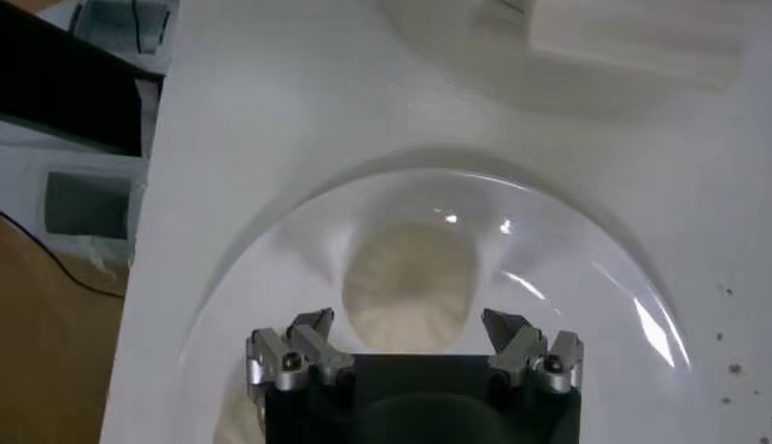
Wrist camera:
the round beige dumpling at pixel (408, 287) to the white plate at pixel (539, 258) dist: 0.09 metres
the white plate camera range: 0.26 metres
